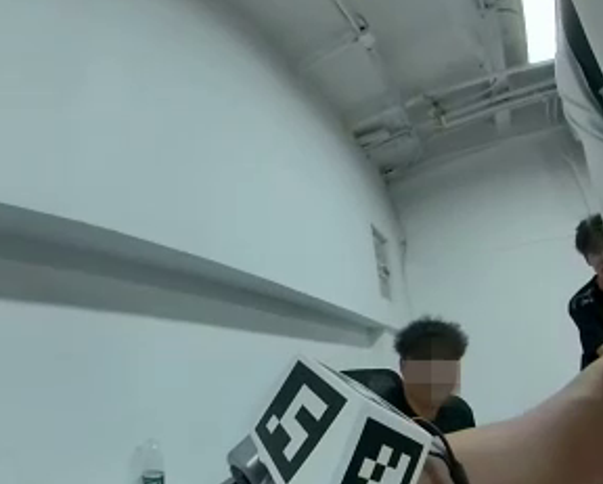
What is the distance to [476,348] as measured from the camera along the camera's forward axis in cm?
264.2

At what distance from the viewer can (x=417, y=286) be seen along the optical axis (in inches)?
120.66

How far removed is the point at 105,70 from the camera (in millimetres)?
794

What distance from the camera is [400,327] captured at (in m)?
2.67

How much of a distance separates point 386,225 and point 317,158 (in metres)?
1.25

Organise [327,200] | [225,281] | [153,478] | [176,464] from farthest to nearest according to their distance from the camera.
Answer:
[327,200], [225,281], [176,464], [153,478]

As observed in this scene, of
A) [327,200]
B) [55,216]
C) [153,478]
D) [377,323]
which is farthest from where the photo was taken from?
[377,323]

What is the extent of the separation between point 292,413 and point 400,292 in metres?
2.89

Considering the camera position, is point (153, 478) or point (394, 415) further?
point (153, 478)

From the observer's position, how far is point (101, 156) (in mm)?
685

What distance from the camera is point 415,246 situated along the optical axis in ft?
10.49

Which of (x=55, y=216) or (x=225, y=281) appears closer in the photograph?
(x=55, y=216)

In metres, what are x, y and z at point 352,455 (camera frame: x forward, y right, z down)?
(0.119, 0.028, 0.086)

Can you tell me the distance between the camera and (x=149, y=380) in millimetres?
748

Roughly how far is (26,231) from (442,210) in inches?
128.12

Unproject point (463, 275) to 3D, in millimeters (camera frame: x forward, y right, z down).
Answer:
(2912, 1437, 225)

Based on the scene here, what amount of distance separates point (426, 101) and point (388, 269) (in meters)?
1.29

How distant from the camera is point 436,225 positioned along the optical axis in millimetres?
3171

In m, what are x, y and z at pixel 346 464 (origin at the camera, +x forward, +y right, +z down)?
(0.116, 0.025, 0.089)

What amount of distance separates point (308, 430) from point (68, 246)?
0.77 metres

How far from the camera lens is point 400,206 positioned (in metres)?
3.39

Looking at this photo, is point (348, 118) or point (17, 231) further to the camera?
point (348, 118)

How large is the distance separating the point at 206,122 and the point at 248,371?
0.91 metres
